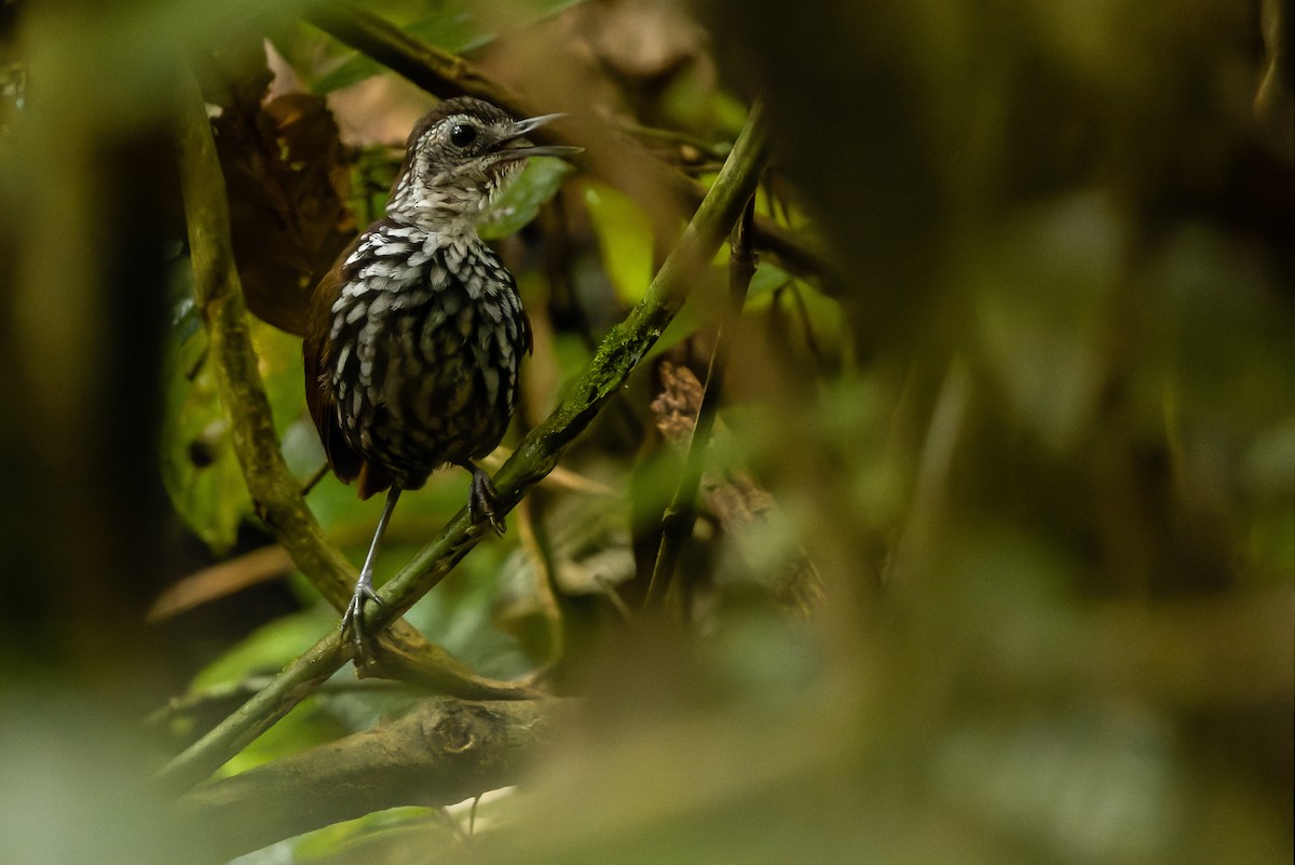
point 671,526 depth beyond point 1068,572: 0.156m.
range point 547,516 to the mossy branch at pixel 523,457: 0.135m.
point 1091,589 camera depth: 0.301m.
